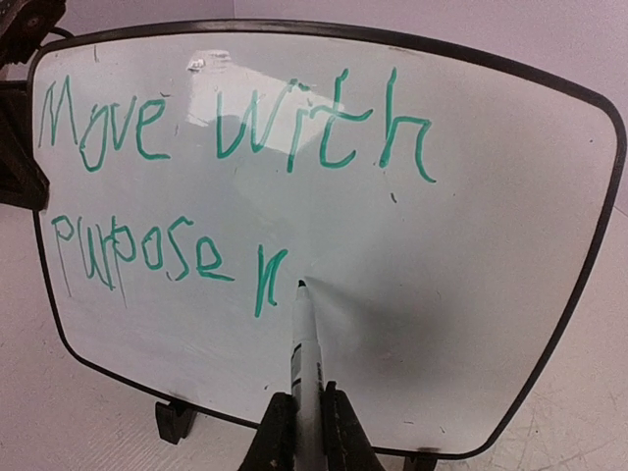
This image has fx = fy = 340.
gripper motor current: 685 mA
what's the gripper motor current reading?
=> the gripper motor current is 685 mA.
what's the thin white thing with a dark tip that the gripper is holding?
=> that's a marker.
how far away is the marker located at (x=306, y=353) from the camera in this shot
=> 10.0 cm
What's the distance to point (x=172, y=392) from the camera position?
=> 18.3 cm
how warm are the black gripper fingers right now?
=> i can't tell their temperature from a photo.
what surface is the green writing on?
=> it's on a whiteboard with a dark rim and rounded corners.
